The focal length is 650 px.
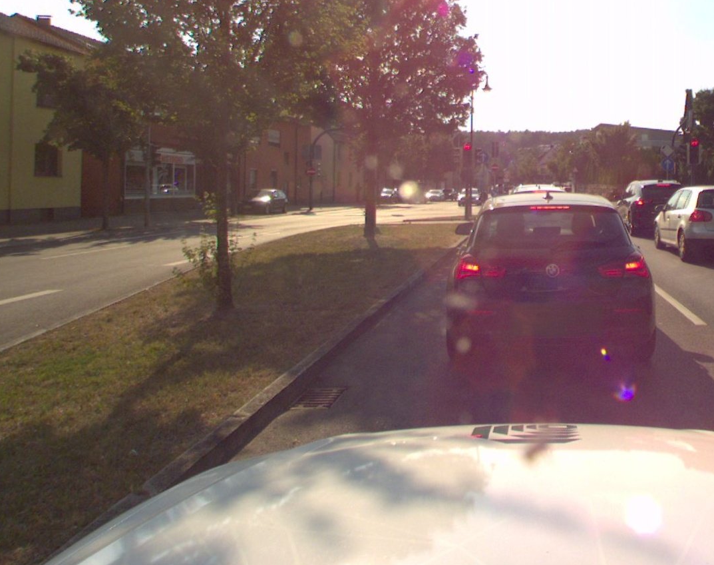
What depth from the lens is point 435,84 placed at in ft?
54.5

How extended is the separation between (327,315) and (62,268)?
8929 mm

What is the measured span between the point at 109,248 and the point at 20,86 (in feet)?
41.3

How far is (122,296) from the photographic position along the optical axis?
33.4ft

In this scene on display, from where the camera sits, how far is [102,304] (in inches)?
349

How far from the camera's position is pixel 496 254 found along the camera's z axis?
4.95 meters

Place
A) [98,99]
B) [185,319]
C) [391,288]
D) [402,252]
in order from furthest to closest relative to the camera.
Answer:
[98,99], [402,252], [391,288], [185,319]

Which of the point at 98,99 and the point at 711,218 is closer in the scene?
the point at 711,218

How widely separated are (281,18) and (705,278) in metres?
7.36

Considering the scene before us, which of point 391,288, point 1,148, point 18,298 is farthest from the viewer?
point 1,148

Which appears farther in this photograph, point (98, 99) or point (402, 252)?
point (98, 99)

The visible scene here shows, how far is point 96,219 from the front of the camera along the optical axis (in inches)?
1268

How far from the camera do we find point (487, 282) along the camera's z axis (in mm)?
4950

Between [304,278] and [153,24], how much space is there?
444cm

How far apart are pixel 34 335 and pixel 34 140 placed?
24.2 m

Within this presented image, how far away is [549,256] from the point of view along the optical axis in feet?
15.9

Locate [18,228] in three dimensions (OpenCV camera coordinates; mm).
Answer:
(-11507, -2145, 26720)

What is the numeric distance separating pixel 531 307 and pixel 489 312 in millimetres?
337

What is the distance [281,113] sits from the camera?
7835 millimetres

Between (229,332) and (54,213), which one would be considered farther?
(54,213)

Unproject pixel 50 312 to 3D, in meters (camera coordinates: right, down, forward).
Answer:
(-3.56, 0.27, 9.26)

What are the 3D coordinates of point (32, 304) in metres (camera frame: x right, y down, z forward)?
(-4.12, 0.18, 10.14)

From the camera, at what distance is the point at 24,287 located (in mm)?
11765
